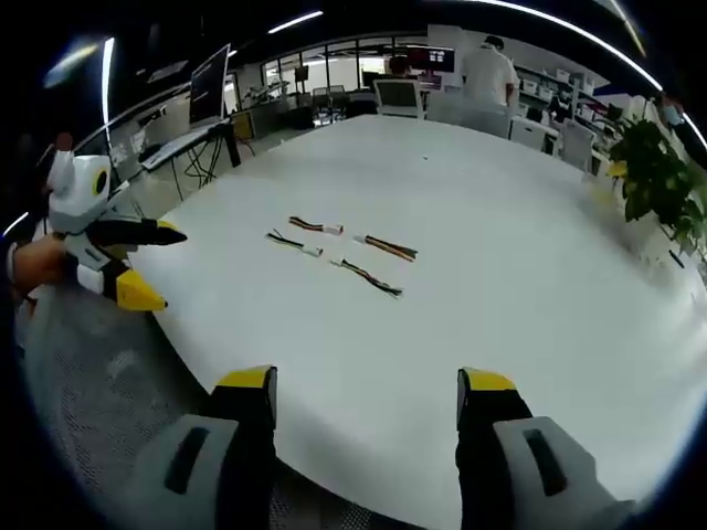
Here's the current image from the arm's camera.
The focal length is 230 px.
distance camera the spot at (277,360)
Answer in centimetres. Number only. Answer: 18.8
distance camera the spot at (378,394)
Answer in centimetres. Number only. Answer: 16.6
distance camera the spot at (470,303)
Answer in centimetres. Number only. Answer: 22.1
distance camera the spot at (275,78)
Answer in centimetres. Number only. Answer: 418.1
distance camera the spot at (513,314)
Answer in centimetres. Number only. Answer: 20.6
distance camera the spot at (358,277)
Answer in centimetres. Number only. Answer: 25.4
